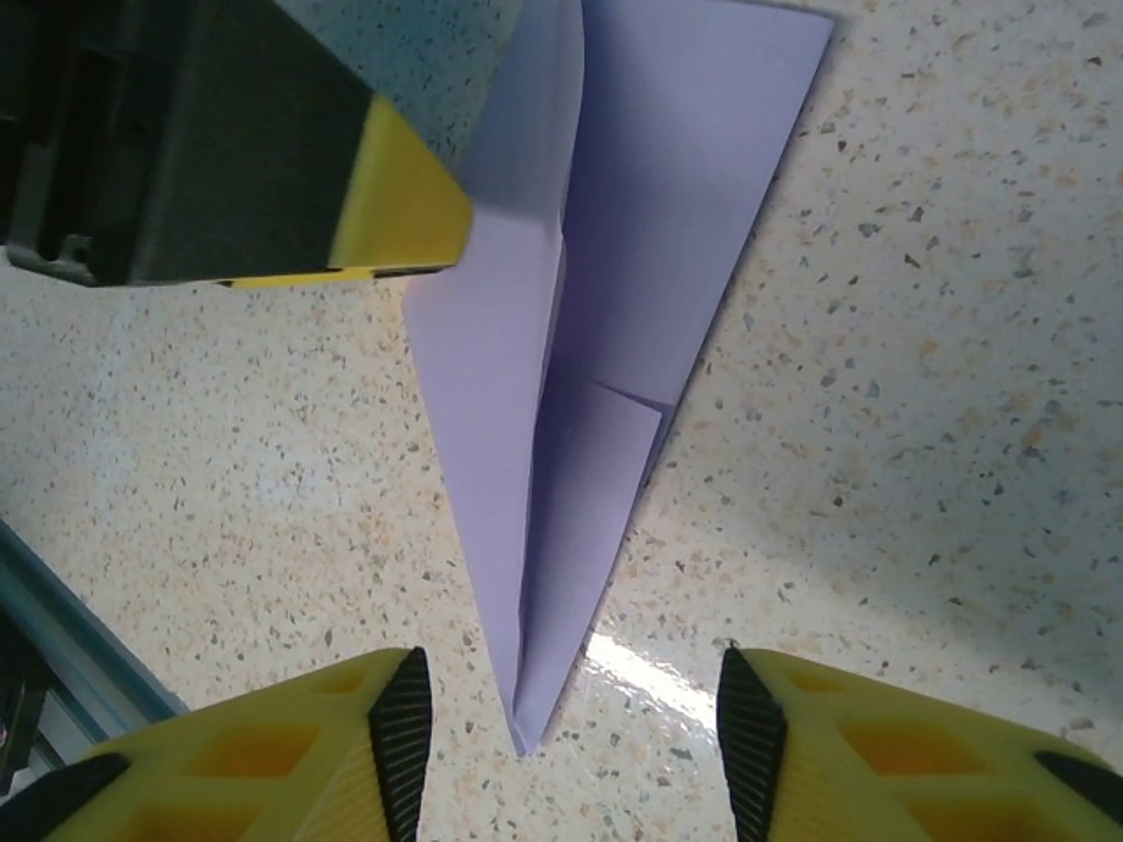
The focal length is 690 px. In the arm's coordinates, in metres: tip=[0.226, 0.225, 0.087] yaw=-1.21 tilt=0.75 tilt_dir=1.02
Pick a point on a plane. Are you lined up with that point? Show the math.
Plane: at (606, 474)
Spot straight below the gripper: (739, 605)
Error right in the image ≈ -0.034 m
Error up in the image ≈ 0.032 m
Image right, in the arm's axes = (cos(yaw), sin(yaw)) = (cos(-1.21), sin(-1.21)) = (0.353, -0.936)
Image up, in the arm's axes = (-sin(yaw), cos(yaw)) = (0.936, 0.353)
Move = error right · image right + error up · image up = -0.034 · (0.353, -0.936) + 0.032 · (0.936, 0.353) = (0.018, 0.043) m
Target = tip + move = (0.226, 0.225) + (0.018, 0.043) = (0.244, 0.268) m
Length of the move = √(0.018² + 0.043²) = 0.047 m
Lined up (within 0.02 m)? 0.047 ≥ 0.02, so no
